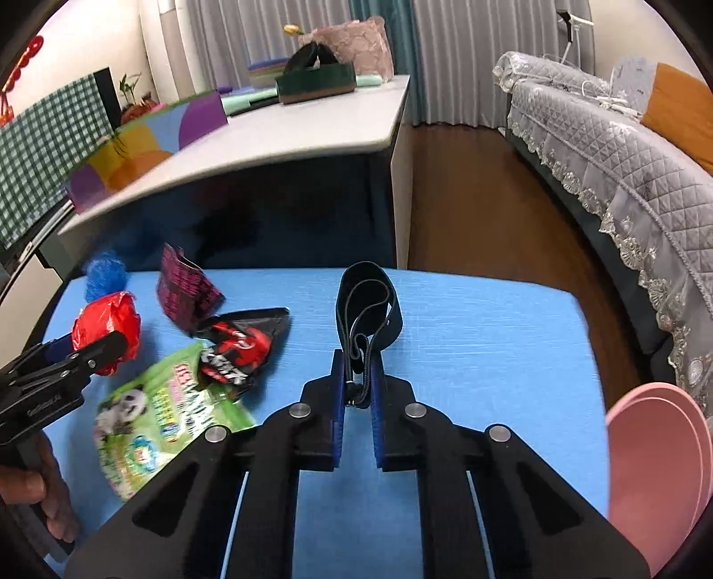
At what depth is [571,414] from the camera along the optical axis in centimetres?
10.7

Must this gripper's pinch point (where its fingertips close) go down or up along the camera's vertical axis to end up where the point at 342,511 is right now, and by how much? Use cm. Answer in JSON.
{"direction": "down", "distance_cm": 6.7}

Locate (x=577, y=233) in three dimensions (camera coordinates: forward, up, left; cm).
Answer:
(66.9, 19.7, -72.8)

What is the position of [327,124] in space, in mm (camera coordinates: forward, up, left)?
(187, 134, 23)

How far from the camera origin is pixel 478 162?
1.085 m

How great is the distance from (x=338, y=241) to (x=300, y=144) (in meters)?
0.072

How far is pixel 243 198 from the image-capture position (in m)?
0.172

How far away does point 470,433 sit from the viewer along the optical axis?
0.071 metres

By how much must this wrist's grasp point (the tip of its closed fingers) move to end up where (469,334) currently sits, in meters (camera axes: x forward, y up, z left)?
(0.028, 0.011, -0.068)

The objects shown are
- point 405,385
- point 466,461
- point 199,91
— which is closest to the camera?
point 466,461

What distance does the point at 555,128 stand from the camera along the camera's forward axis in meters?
0.619

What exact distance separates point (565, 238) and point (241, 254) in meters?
0.882

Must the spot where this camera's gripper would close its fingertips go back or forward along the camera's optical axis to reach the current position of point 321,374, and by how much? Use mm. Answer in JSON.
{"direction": "forward", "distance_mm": 24}

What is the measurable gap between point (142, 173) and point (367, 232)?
293 mm

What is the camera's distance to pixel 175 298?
7.16 inches

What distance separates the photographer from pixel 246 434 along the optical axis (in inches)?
2.81

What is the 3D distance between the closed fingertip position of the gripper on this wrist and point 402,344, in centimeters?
4.0

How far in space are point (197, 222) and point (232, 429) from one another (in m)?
0.161

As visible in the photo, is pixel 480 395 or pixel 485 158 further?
pixel 485 158

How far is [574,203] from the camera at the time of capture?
606mm

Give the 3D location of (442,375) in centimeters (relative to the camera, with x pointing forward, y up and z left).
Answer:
(14.2, -4.6, -4.8)

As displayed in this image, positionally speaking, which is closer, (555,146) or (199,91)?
(555,146)

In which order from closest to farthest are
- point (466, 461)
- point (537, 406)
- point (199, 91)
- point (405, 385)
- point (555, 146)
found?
point (466, 461) → point (405, 385) → point (537, 406) → point (555, 146) → point (199, 91)

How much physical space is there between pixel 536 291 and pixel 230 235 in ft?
0.786

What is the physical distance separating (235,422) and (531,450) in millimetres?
146

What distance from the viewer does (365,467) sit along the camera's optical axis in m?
0.114

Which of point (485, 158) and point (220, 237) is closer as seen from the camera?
point (220, 237)
